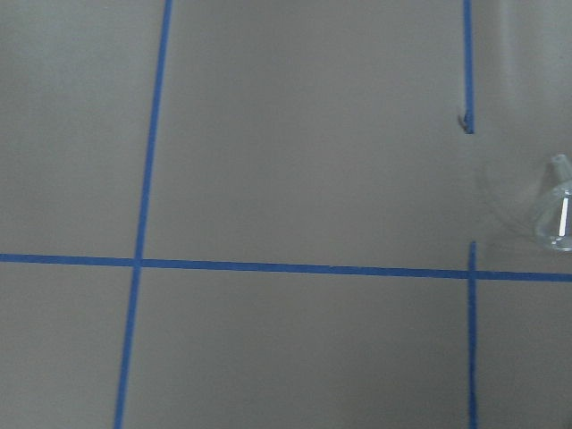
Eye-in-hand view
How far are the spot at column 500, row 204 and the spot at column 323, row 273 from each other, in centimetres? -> Approximately 23.0 cm.
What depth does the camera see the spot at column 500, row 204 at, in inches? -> Estimated at 19.7 in.
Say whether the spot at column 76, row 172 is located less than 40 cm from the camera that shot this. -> No
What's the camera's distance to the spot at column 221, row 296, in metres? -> I'd say 0.490 m.
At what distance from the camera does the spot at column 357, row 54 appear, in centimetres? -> 53.8 cm from the camera.
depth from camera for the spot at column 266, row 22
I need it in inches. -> The spot at column 266, row 22 sits about 21.6 in away.
